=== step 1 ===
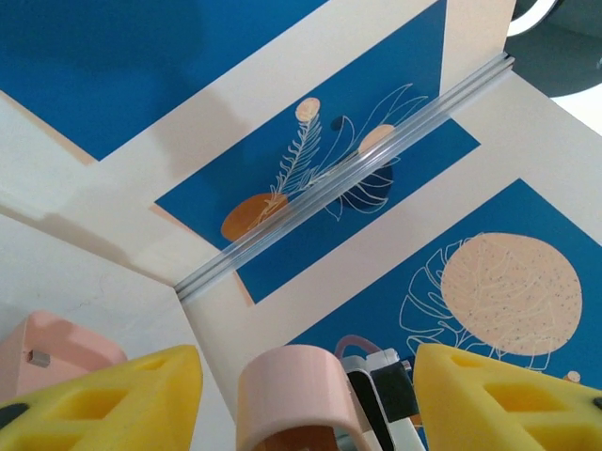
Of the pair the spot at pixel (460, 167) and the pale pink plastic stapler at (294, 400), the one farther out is the spot at pixel (460, 167).
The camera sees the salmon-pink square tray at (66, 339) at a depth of 39.1 centimetres.
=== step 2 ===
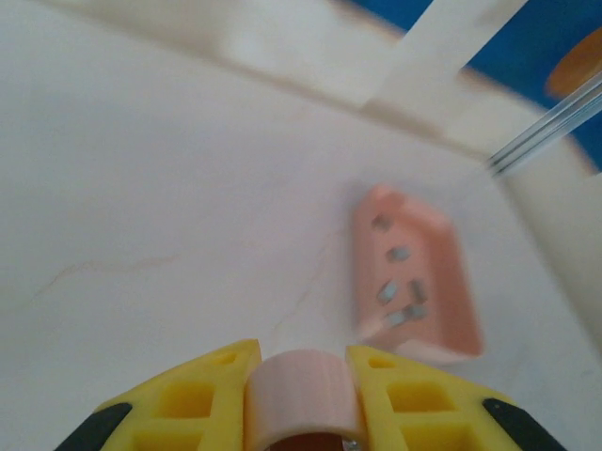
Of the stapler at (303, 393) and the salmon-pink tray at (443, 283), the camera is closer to the stapler.
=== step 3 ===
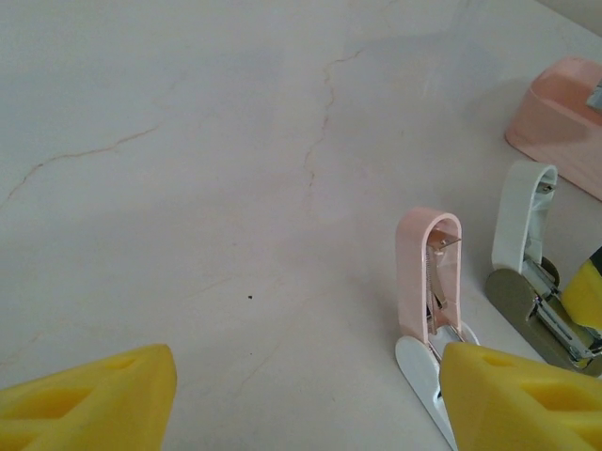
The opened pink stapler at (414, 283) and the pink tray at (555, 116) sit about 20.8 centimetres from each other.
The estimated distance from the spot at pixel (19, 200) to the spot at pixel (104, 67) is 13.4 centimetres.
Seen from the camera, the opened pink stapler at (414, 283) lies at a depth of 14.8 centimetres.
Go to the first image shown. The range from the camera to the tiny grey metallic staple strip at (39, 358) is 37.3 centimetres.
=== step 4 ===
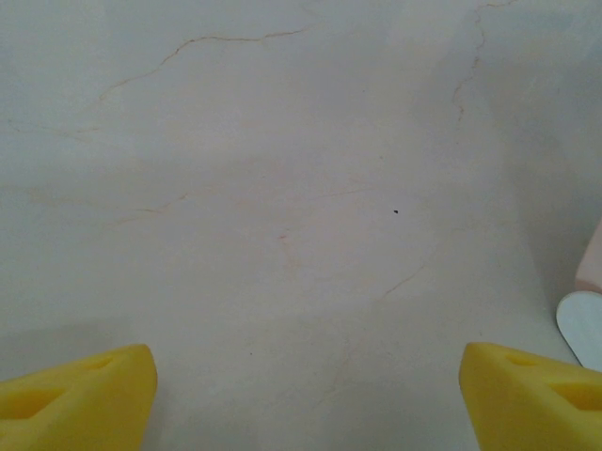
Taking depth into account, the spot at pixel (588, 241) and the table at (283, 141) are 15.6 centimetres apart.
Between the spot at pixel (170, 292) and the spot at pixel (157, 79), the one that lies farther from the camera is the spot at pixel (157, 79).
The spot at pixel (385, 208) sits 16.3 centimetres from the camera.
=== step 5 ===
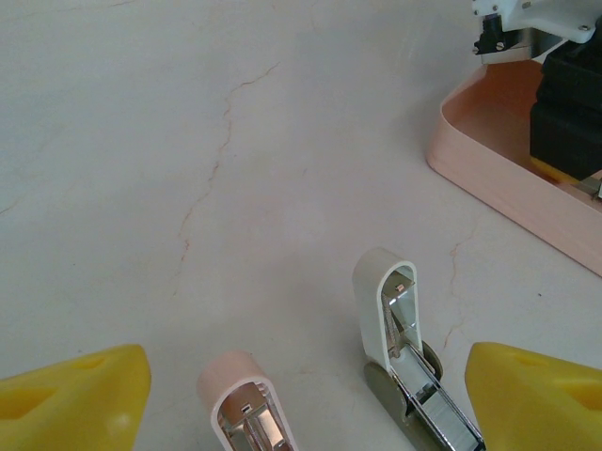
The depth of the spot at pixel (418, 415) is 16.4 centimetres.
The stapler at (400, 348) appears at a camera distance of 17.2 centimetres.
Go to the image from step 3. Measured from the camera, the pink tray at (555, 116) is 26.5 centimetres away.
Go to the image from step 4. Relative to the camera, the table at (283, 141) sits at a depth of 17.2 centimetres.
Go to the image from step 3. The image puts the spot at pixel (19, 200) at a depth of 19.0 centimetres.
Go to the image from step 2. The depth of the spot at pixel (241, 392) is 6.9 centimetres.
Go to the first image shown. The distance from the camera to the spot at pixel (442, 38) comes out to 71.6 centimetres.
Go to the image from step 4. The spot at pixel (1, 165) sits 13.6 centimetres from the camera.
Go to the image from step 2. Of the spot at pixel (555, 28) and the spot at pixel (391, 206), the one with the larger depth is the spot at pixel (555, 28).
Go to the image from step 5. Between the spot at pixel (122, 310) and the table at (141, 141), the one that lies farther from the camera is the table at (141, 141).
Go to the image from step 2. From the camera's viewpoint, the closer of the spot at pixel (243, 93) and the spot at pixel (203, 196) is the spot at pixel (203, 196).
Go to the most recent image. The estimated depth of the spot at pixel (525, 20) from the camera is 23.0 centimetres.
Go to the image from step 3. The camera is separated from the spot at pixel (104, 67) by 27.3 centimetres.
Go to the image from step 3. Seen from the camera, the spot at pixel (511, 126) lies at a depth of 29.7 centimetres.
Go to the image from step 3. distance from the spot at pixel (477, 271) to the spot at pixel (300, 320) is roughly 11.2 centimetres
